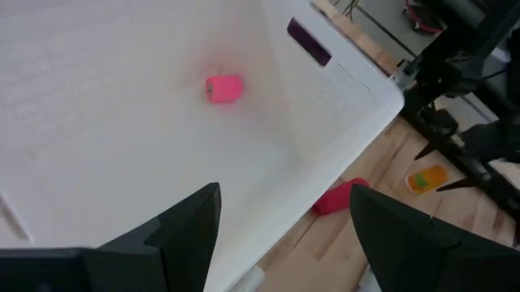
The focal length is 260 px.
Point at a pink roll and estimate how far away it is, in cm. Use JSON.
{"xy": [224, 86], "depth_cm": 47.7}
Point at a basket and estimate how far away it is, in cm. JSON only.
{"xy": [119, 140], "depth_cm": 41.3}
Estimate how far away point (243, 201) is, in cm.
43.7
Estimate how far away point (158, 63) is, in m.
0.411
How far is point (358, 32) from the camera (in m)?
0.744
